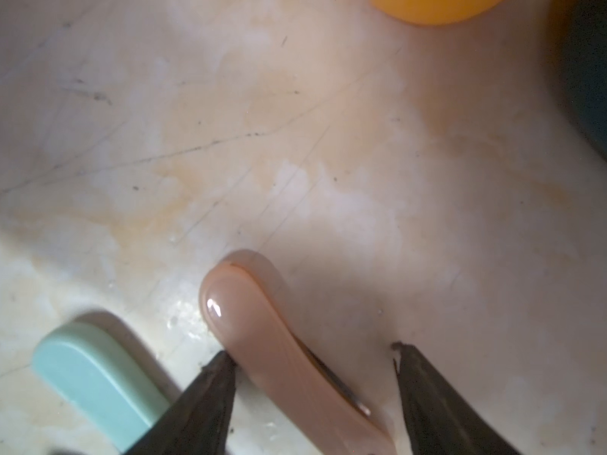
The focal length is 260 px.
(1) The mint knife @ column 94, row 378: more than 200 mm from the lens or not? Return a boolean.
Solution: false
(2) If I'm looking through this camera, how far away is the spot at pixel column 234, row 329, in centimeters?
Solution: It's roughly 10 cm from the lens.
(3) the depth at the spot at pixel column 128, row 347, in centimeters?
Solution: I'd say 10 cm.
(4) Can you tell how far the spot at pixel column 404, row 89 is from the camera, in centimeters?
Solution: It's 10 cm away.
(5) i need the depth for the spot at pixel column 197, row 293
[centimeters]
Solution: 10 cm from the camera.
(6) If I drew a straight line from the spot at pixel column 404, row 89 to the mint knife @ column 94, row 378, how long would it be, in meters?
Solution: Best guess: 0.15 m.
